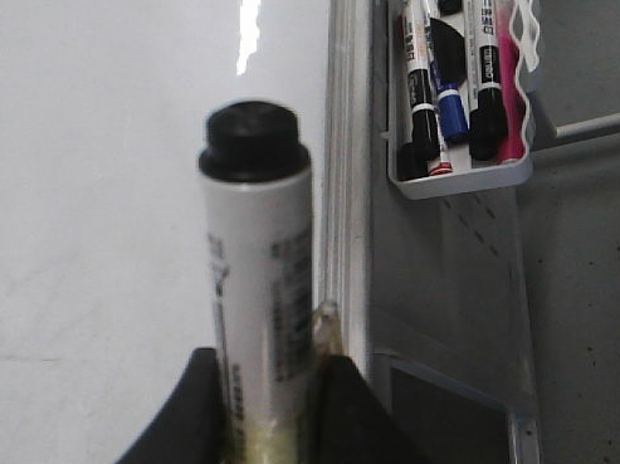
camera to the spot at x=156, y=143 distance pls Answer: 231 mm
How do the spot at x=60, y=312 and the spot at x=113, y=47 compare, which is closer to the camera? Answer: The spot at x=60, y=312
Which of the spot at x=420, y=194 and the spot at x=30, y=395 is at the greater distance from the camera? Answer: The spot at x=420, y=194
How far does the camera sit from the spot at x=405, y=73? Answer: 450 mm
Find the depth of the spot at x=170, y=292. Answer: 214 mm
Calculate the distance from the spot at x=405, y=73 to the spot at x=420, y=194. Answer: 97 mm
